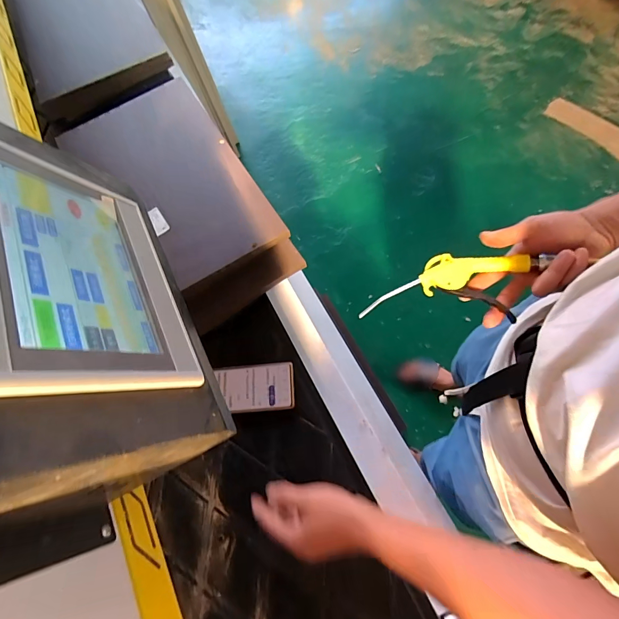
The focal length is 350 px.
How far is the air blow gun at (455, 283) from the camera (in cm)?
47.2
